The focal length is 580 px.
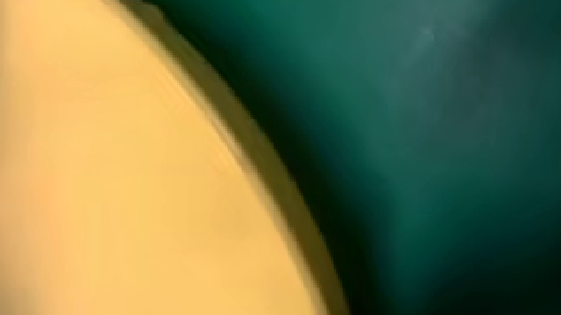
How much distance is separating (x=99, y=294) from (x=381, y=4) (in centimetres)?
8.2

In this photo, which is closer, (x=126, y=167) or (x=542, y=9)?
(x=542, y=9)

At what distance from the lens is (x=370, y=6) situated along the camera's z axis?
0.288ft

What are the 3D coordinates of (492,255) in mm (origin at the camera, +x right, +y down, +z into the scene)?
(34, 16, 87)

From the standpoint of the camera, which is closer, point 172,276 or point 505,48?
point 505,48

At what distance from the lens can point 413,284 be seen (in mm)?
94

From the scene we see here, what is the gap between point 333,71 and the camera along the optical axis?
0.305 ft

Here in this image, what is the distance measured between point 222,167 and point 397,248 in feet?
0.108

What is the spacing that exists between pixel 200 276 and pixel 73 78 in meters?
0.044

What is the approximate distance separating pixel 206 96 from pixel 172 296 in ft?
0.136

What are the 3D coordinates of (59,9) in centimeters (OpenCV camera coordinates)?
(-3.9, -2.7, 11.0)

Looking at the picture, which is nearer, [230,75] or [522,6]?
[522,6]

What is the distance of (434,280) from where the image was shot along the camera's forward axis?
3.64 inches

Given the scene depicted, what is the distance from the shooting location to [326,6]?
0.091 m

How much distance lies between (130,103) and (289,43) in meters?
0.032

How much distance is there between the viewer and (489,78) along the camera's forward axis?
0.267 ft

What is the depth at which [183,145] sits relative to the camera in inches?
4.10

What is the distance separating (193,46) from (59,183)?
42 mm

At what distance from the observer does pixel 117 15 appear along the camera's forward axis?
4.07 inches

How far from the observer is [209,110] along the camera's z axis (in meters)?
0.096

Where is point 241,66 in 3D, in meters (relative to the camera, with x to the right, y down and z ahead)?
(-0.006, -0.016, 0.100)
